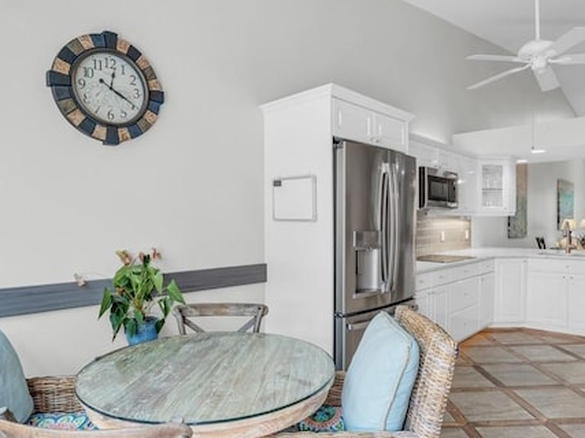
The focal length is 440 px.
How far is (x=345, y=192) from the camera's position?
2889mm

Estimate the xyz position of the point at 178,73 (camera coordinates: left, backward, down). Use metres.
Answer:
(0.76, -2.96, -0.98)

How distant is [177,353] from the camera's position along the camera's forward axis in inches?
73.0

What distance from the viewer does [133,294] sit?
249 centimetres

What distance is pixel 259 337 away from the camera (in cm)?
209

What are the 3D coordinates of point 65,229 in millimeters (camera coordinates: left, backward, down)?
(1286, -2495, 60)

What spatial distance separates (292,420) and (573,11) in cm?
568

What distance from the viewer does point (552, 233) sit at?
8.00 m

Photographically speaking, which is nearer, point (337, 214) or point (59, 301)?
point (59, 301)

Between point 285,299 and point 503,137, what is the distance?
3734mm

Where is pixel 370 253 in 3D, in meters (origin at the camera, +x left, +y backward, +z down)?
(-0.56, -3.11, 0.25)

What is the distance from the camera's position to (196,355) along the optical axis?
6.01 feet

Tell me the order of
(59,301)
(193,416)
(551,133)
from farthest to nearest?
1. (551,133)
2. (59,301)
3. (193,416)

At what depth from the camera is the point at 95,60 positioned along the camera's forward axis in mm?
2606

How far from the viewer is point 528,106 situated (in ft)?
23.7

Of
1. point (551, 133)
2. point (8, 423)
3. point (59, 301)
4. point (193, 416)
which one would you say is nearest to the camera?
point (8, 423)

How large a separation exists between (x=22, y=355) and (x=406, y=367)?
6.72 feet

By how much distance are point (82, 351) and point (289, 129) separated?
197 centimetres

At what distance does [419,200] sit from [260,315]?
2598 millimetres

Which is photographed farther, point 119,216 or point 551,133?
point 551,133

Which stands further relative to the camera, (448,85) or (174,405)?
(448,85)

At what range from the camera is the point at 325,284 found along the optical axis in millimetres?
2936

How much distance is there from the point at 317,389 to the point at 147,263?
4.86ft
